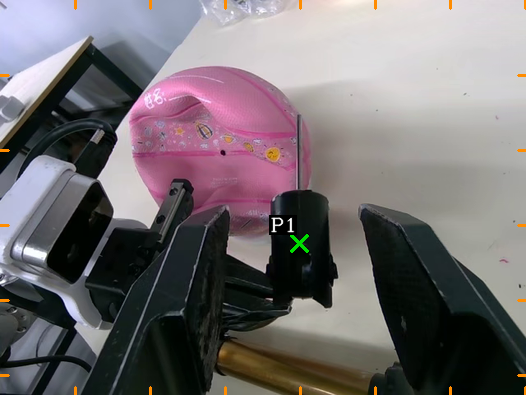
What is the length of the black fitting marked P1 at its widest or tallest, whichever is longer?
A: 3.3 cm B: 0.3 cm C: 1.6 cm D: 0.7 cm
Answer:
A: 3.3 cm
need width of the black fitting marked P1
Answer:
1.9 cm
